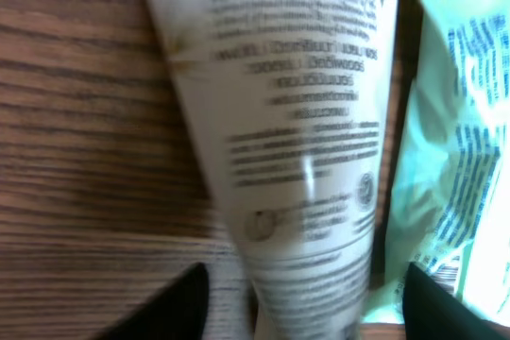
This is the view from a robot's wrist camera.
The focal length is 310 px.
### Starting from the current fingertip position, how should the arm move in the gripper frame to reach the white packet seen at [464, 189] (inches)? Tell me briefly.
It needs 2 inches right, 1 inch up and 0 inches forward.

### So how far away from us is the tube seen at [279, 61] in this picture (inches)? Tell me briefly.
Roughly 2 inches.

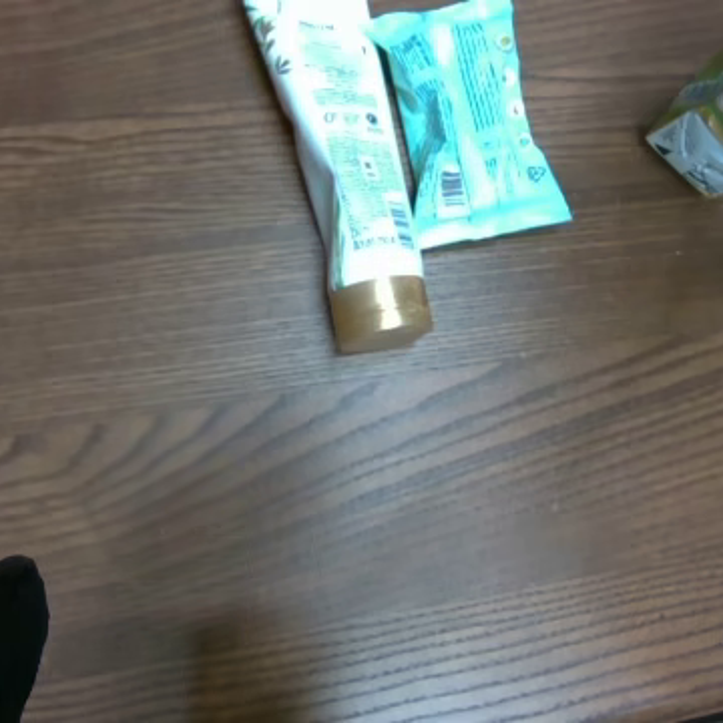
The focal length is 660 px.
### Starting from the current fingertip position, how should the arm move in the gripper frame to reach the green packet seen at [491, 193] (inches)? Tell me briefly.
It needs 2 inches right, 0 inches up and 11 inches forward.

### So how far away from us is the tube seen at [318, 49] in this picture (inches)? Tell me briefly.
Roughly 13 inches.

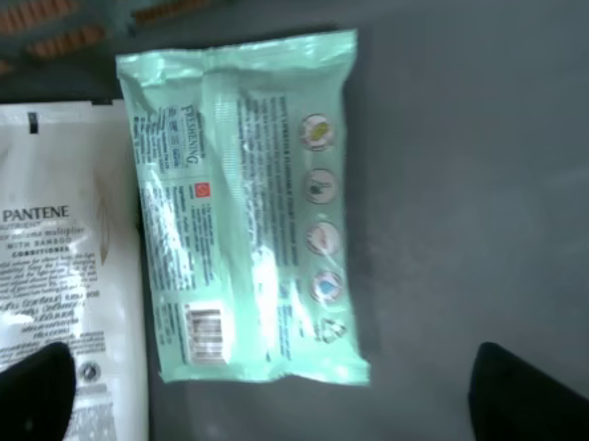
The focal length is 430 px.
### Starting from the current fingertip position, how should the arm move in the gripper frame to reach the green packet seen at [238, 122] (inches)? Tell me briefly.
It needs 0 inches left, 1 inch up and 3 inches forward.

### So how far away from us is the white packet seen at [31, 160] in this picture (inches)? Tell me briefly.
Roughly 6 inches.

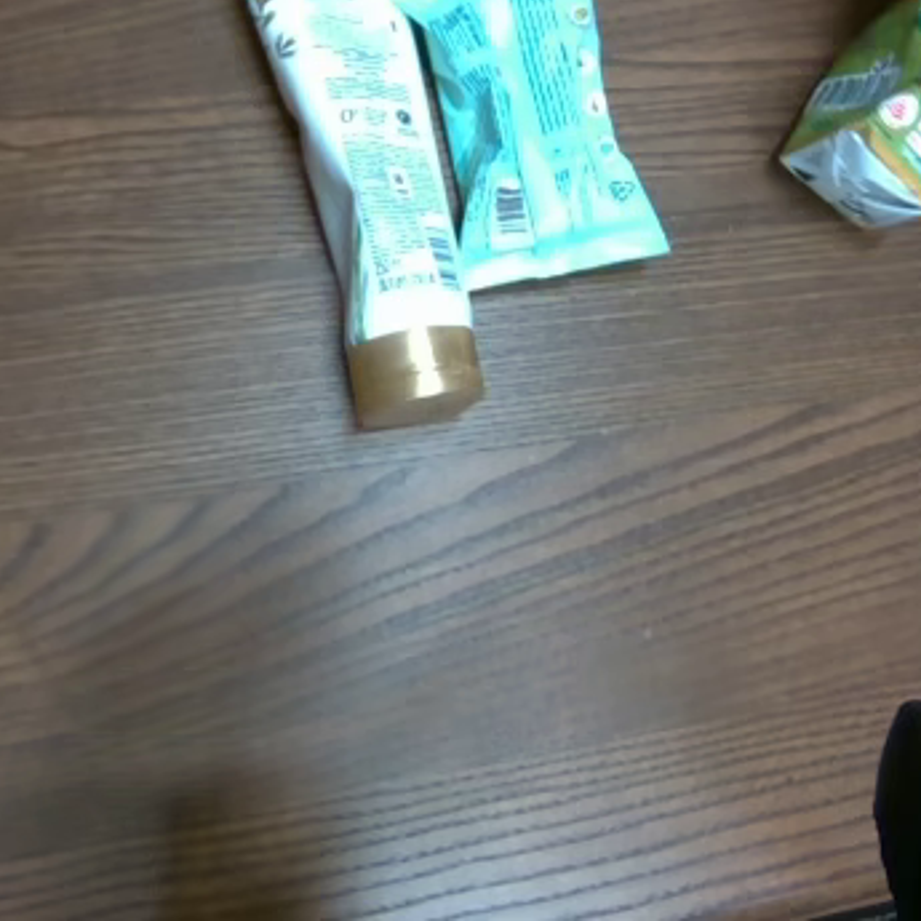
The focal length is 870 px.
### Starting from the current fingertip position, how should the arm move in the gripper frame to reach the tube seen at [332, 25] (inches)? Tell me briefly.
It needs 1 inch left, 3 inches up and 12 inches forward.

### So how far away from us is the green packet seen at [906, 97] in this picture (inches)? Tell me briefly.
Roughly 13 inches.

